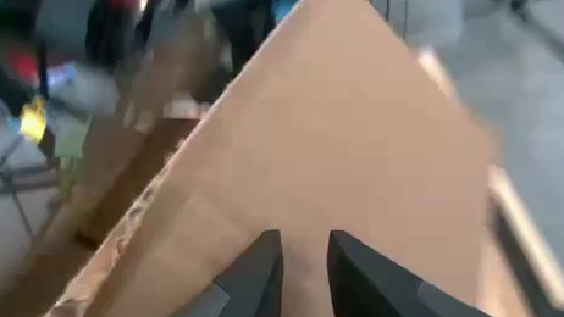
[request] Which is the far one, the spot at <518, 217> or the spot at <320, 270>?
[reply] In terms of distance to the camera, between the spot at <518, 217> and the spot at <320, 270> the larger belongs to the spot at <518, 217>.
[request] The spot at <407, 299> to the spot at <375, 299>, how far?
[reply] The Euclidean distance from the spot at <407, 299> to the spot at <375, 299> measures 0.7 centimeters.
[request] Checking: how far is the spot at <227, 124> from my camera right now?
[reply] The scene depth at the spot at <227, 124> is 11.5 centimeters.
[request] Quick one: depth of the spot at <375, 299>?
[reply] Seen from the camera, the spot at <375, 299> lies at a depth of 7.2 centimeters.
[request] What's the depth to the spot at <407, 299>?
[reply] The z-distance from the camera to the spot at <407, 299> is 6.7 centimeters.
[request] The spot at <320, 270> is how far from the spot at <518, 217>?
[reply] The distance separating the spot at <518, 217> and the spot at <320, 270> is roughly 44.0 centimeters.
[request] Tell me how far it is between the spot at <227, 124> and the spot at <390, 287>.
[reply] The distance of the spot at <227, 124> from the spot at <390, 287> is about 6.5 centimeters.
